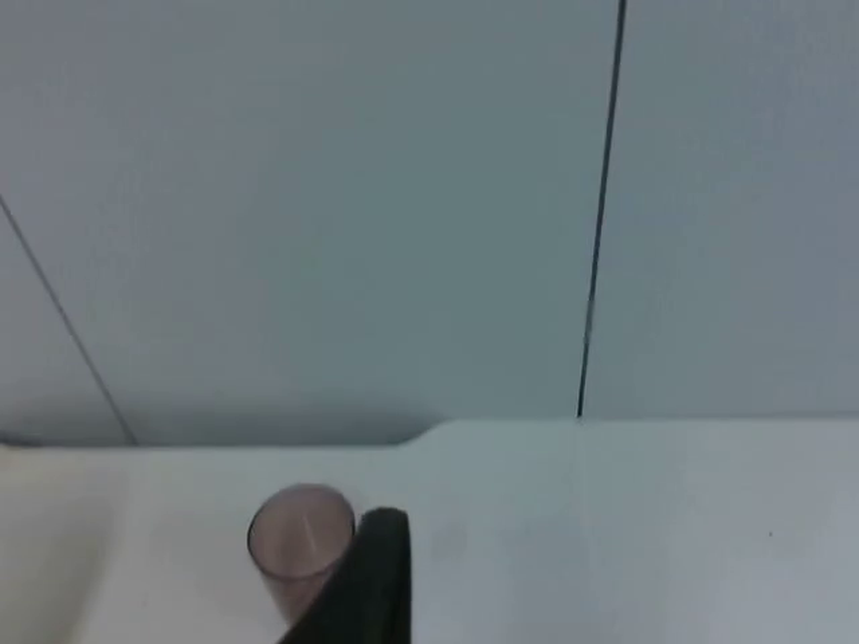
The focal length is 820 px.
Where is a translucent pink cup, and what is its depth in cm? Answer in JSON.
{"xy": [302, 529], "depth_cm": 56.8}
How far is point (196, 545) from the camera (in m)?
0.65
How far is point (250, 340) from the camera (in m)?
0.65
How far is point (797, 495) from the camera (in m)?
0.64
